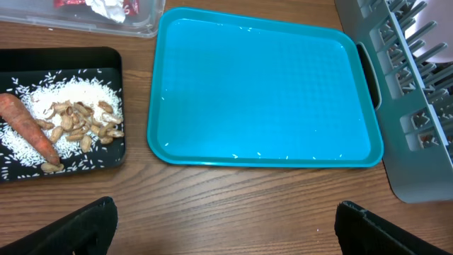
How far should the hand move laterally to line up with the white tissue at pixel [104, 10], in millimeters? 206 millimeters left
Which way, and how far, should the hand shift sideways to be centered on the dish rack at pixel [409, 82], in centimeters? 30.9 centimeters right
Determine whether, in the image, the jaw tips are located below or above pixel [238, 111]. below
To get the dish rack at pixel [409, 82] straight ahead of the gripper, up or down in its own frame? down
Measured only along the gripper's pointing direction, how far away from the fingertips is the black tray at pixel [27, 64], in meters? ~0.272 meters
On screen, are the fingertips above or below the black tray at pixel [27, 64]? below
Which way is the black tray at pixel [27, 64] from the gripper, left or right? left
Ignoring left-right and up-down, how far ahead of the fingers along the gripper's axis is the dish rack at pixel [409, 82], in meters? ~0.311 meters
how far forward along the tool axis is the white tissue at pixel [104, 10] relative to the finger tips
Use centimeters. ~35.8 centimeters
